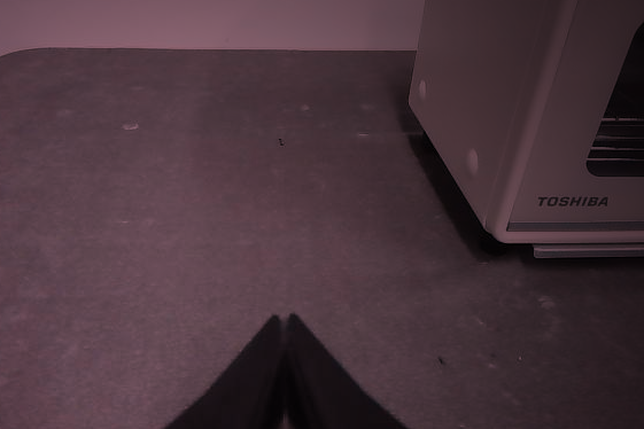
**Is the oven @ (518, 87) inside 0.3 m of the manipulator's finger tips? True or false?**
True.

